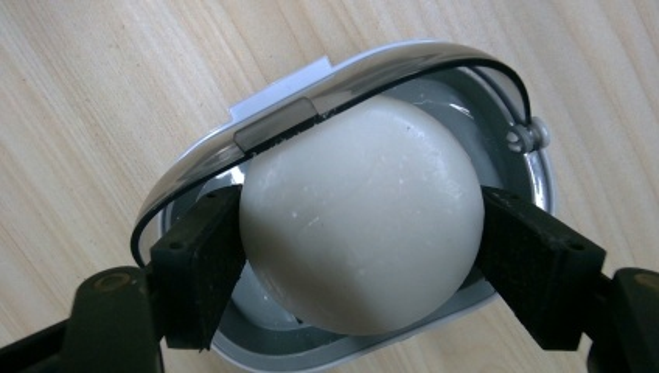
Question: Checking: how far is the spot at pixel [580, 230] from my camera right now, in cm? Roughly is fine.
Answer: Roughly 15 centimetres

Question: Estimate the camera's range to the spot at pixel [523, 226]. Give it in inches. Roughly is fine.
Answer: Roughly 3 inches

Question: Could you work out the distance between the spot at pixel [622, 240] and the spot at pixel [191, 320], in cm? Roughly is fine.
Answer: Roughly 18 centimetres

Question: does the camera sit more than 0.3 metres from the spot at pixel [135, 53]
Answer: No

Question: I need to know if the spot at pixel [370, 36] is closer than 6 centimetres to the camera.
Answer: No

